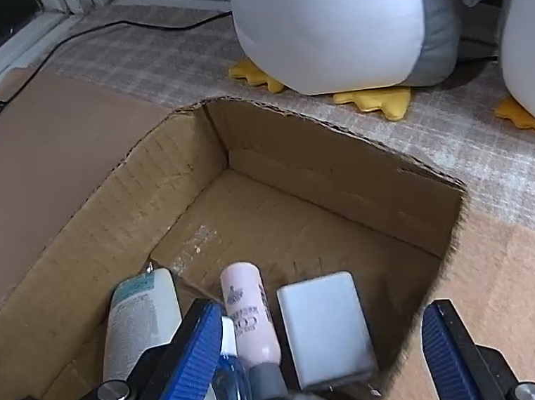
- I'm about to grab the white charger at (327, 334). How wide is it? Report lengths in millimeters. Tell me briefly.
- My estimate is 34 millimeters.
- What's the depth to the cardboard box at (230, 182)? Report lengths in millimeters. Tell me briefly.
- Roughly 272 millimeters.
- Measure the straight-line distance from the cardboard box at (230, 182) to the white charger at (327, 334). Report lengths in millimeters. Tell me briefly.
- Around 129 millimeters.
